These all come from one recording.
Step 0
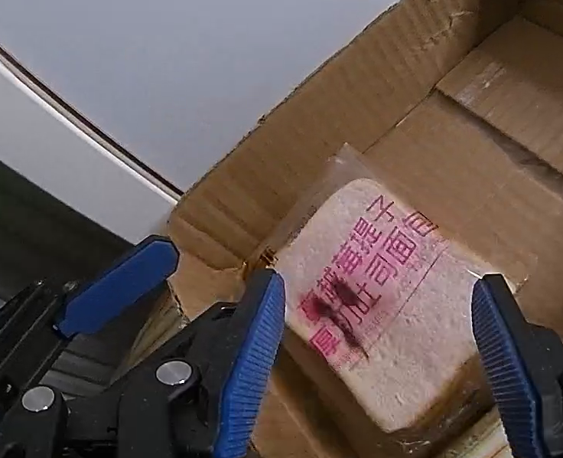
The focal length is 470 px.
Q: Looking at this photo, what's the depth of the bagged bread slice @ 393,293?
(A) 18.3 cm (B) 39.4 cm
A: (A)
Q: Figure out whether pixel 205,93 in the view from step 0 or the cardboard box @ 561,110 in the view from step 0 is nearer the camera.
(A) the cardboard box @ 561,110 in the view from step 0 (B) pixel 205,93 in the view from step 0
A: (A)
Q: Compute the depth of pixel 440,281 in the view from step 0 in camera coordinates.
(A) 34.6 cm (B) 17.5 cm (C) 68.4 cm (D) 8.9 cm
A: (B)
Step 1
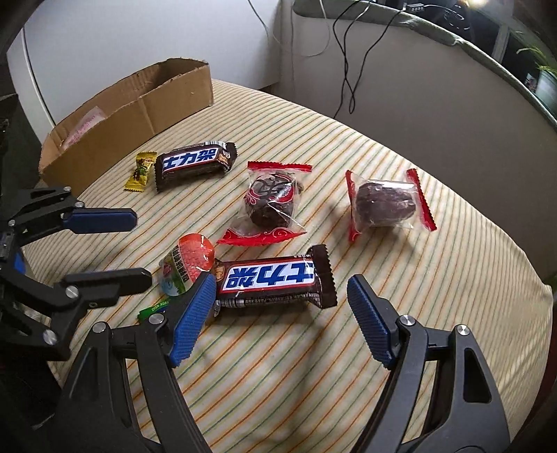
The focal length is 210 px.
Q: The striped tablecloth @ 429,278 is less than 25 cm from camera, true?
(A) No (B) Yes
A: (B)
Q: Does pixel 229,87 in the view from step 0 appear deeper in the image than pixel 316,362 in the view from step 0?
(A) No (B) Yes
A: (B)
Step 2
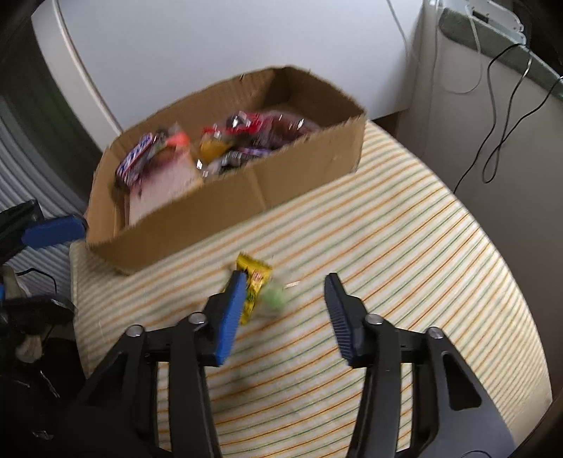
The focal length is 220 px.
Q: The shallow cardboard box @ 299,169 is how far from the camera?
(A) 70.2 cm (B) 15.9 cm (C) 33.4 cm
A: (B)
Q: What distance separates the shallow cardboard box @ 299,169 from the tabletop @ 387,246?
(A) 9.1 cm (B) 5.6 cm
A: (A)
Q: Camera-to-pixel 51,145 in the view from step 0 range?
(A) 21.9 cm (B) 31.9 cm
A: (A)
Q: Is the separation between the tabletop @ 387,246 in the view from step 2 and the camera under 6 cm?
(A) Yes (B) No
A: (B)
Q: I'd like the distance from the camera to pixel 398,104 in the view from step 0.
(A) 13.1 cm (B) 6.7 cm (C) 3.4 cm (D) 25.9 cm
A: (D)
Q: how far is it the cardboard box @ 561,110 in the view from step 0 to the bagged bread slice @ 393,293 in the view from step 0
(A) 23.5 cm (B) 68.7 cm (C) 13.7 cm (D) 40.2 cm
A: (C)
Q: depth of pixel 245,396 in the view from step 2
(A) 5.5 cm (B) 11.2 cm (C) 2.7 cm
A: (B)
